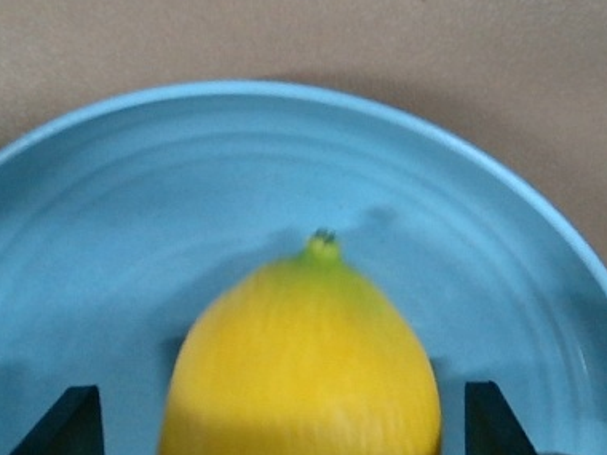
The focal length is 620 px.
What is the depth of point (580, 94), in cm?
15.4
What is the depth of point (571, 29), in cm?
15.1
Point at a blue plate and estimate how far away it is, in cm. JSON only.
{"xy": [53, 262], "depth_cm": 16.5}
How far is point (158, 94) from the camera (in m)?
0.132
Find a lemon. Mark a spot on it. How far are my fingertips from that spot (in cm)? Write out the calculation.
Where the fingertips would meet: pixel (285, 392), depth ≈ 16.4 cm
Lemon: pixel (299, 406), depth ≈ 11.7 cm
Ahead = object depth - fingertip depth = 11.7 - 16.4 = -4.7 cm
Right of the fingertips ≈ 0.6 cm
Down from the fingertips ≈ -1.4 cm
Straight-line distance = sqrt(ahead^2 + right^2 + down^2) = sqrt((-4.7)^2 + 0.6^2 + (-1.4)^2) = 4.9 cm
